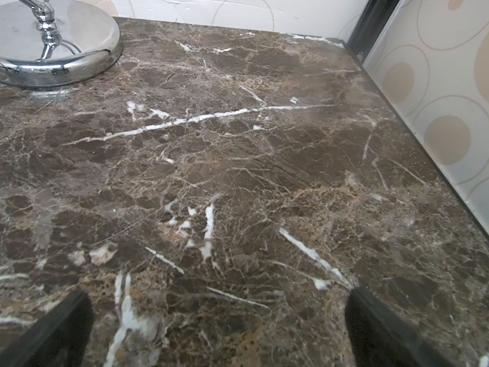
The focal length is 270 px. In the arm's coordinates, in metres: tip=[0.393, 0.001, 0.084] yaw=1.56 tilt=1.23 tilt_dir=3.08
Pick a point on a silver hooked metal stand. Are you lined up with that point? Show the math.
Silver hooked metal stand: pixel (50, 45)
Going straight down, the gripper lands at: (203, 346)
Gap right in the picture ≈ -0.168 m
Gap up in the picture ≈ 0.227 m
Picture right, in the arm's axes = (cos(yaw), sin(yaw)) = (cos(1.56), sin(1.56)) = (0.011, 1.000)
Picture up, in the arm's axes = (-sin(yaw), cos(yaw)) = (-1.000, 0.011)
Move = gap right × picture right + gap up × picture up = -0.168 × (0.011, 1.000) + 0.227 × (-1.000, 0.011) = (-0.229, -0.166) m
Goal = tip + move = (0.393, 0.001) + (-0.229, -0.166) = (0.164, -0.165) m
Distance to move = √((-0.229)² + (-0.166)²) = 0.283 m
Lined up (within 0.02 m)? 0.283 ≥ 0.02, so no
